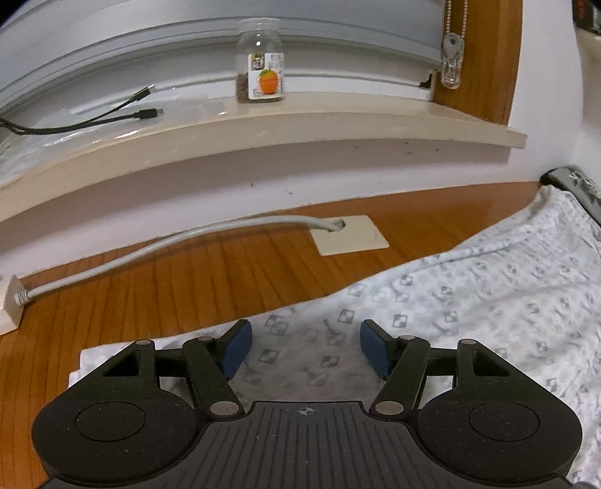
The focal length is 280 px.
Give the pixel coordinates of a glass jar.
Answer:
(260, 75)

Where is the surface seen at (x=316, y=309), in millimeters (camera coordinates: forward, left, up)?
(176, -6, -34)

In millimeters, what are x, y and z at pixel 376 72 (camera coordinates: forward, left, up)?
(322, -98, 258)

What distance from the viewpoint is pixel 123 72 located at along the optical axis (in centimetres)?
19.8

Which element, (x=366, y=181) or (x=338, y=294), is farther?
(x=366, y=181)

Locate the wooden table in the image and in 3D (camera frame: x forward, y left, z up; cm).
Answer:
(187, 293), at (19.9, 9.1, -2.8)

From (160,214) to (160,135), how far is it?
0.10m

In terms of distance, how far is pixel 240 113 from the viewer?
0.640 feet

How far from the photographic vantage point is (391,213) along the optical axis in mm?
302

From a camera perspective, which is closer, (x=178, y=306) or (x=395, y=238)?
(x=178, y=306)

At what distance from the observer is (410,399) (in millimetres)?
62

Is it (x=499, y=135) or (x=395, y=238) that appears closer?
(x=395, y=238)

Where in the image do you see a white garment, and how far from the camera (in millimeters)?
[469,301], 183 millimeters

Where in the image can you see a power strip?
(9, 308)

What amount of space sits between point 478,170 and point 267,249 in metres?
0.37

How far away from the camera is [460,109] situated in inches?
13.51

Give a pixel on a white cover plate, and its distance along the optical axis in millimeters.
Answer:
[351,234], 266 millimeters

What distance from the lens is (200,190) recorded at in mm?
247

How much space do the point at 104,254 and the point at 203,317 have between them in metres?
0.15

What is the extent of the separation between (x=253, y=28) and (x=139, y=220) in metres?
0.21

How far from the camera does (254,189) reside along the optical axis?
269 millimetres

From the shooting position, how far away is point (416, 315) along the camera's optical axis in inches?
6.82

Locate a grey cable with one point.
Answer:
(166, 242)
